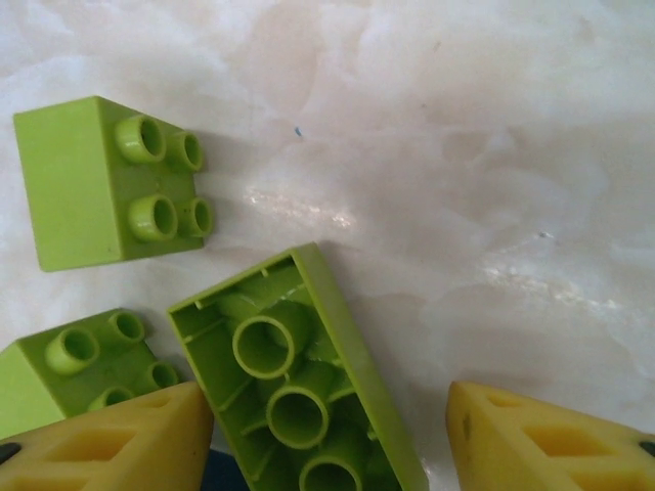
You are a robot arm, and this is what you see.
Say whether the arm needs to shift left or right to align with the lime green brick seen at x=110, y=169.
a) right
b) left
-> b
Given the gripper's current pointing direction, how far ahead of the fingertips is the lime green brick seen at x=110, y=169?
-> 0.005 metres
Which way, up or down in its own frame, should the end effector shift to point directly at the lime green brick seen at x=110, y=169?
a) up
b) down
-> a
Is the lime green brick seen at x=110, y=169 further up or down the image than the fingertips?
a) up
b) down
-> a
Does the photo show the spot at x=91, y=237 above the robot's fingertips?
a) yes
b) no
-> a
